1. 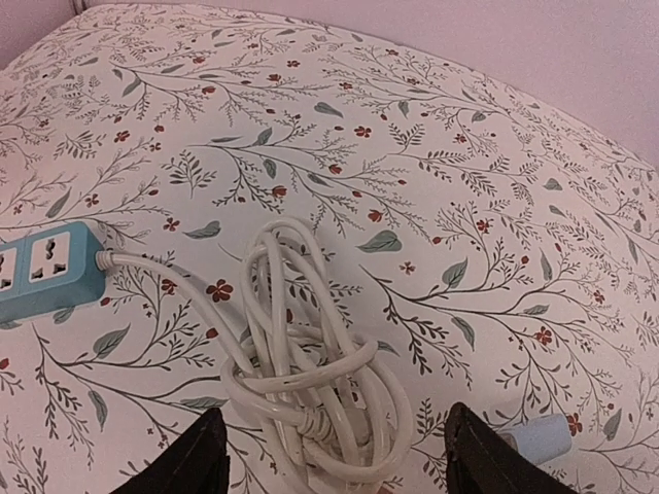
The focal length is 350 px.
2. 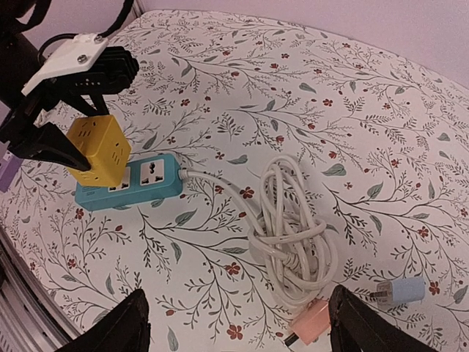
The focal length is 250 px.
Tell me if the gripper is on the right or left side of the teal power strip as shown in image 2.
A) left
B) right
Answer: B
